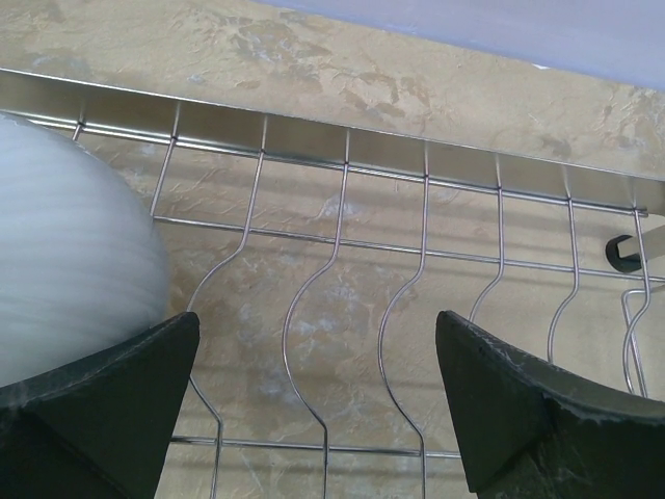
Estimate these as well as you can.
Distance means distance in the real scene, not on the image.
Measured point to point, the point at (422,48) and the point at (389,61) are 1.2 inches apart.
The real-world distance between the point at (523,482) and the point at (278,267) is approximately 6.1 inches.
From the viewpoint of this photo, the point at (422,48) is 11.1 inches away.
The point at (278,267) is at a depth of 8.5 inches.
Depth comparison of the point at (389,61) and the point at (523,482): the farther is the point at (389,61).
Taking depth into account, the point at (551,417) and the point at (514,98) are 10.5 inches apart.
